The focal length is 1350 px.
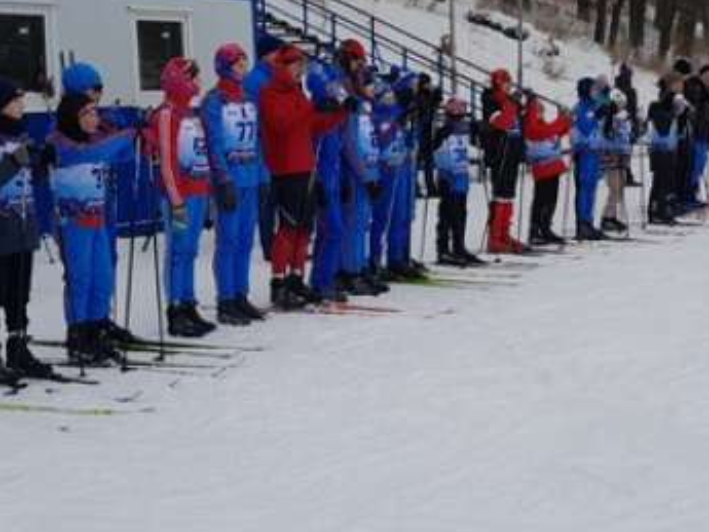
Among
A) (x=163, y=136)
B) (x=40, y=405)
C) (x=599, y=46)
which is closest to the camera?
(x=40, y=405)

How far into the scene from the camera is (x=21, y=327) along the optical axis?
8.41 meters

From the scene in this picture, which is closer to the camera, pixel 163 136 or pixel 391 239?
pixel 163 136

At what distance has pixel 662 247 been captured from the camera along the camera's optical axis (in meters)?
13.6

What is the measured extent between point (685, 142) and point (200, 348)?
8465 mm

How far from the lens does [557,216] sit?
1677 centimetres

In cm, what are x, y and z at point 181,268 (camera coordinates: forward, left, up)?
(963, 119, -1)

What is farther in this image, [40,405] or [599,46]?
[599,46]

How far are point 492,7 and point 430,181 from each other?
981 inches

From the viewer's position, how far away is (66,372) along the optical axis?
28.0 ft

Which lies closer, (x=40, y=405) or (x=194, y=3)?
(x=40, y=405)

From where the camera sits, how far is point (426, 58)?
2804cm

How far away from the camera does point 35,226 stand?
27.3 ft

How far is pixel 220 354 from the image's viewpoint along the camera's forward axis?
891cm

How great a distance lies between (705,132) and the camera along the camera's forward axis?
16.5 m

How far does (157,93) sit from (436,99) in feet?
9.65

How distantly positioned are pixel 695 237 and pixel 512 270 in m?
2.95

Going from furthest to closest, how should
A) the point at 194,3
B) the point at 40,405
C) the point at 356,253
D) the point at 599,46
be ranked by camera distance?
the point at 599,46, the point at 194,3, the point at 356,253, the point at 40,405

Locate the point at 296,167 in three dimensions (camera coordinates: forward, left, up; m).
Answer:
(10.32, 0.43, 0.75)

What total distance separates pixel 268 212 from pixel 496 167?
2.82 metres

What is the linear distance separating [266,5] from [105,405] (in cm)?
2088

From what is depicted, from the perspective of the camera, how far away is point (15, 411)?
7.55 meters

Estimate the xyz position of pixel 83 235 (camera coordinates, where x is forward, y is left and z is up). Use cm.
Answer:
(844, 163, 19)
